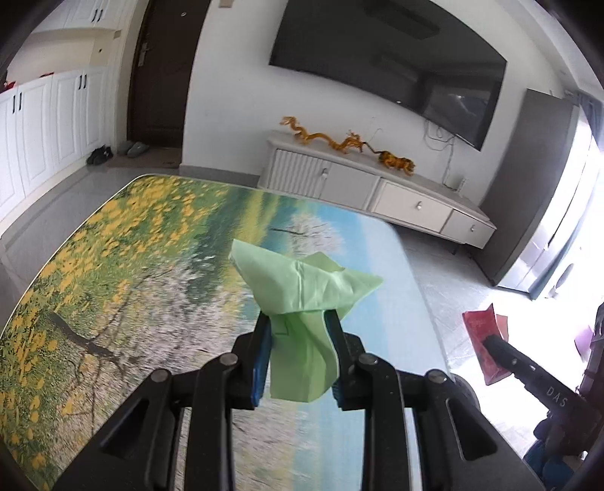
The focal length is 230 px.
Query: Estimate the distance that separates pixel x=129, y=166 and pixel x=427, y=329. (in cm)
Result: approx. 210.2 cm
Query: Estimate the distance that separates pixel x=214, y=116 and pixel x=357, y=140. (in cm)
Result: approx. 88.3 cm
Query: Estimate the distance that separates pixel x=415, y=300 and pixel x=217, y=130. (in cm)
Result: approx. 144.0 cm
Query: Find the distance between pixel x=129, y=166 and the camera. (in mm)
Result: approx. 1420 mm
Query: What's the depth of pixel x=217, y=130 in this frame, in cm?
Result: approx. 125.0 cm
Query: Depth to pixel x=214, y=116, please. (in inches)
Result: approx. 46.7 in
